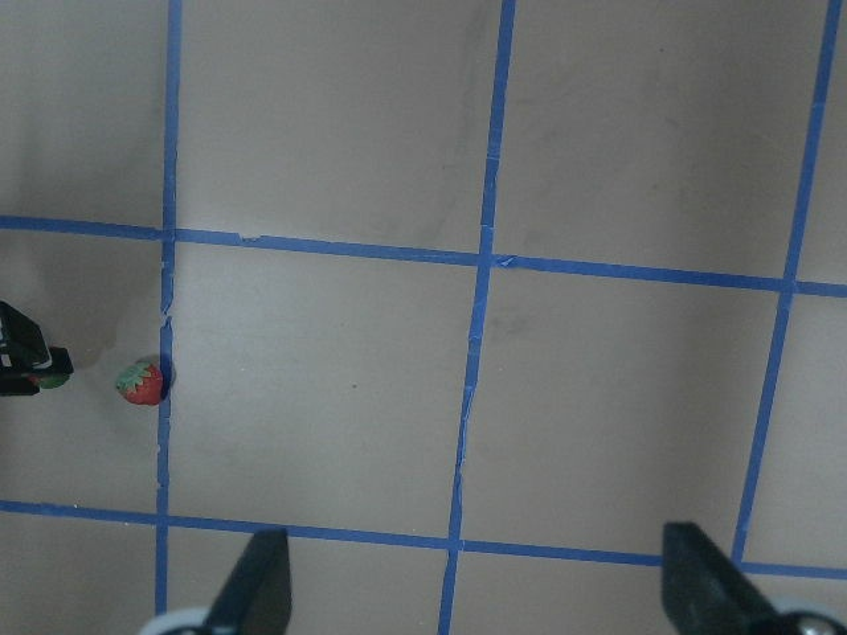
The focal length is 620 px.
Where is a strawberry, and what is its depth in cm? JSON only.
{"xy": [139, 382], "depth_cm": 46.4}
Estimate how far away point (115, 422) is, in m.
0.498
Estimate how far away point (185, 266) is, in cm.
47.6
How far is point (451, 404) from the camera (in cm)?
49.4
